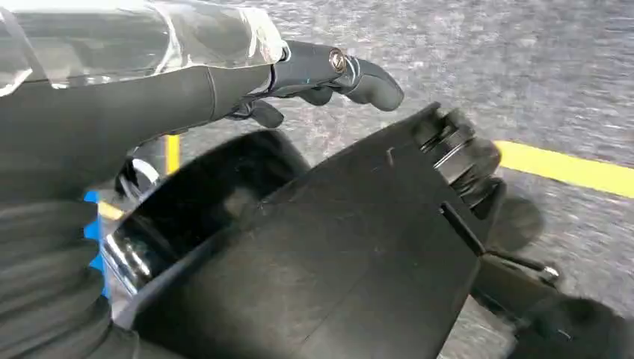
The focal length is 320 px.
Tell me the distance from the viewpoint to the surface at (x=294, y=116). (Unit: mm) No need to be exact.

541 mm

